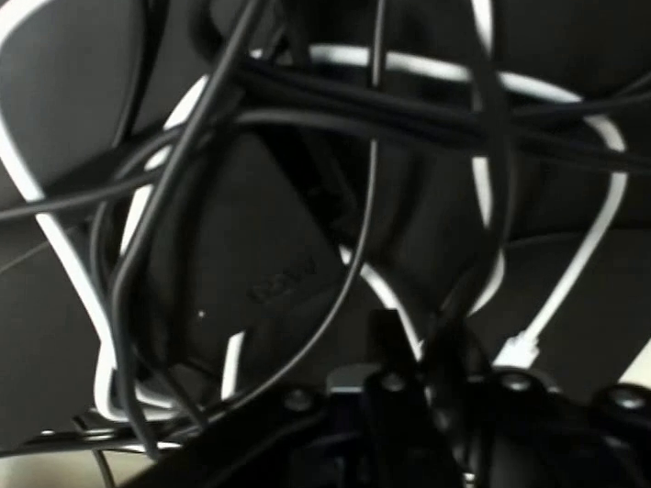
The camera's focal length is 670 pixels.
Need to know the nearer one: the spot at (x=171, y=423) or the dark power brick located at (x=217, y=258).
dark power brick located at (x=217, y=258)
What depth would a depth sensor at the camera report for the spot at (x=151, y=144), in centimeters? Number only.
14.1
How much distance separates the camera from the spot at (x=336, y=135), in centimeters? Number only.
16.9
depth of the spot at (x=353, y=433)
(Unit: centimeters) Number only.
12.1
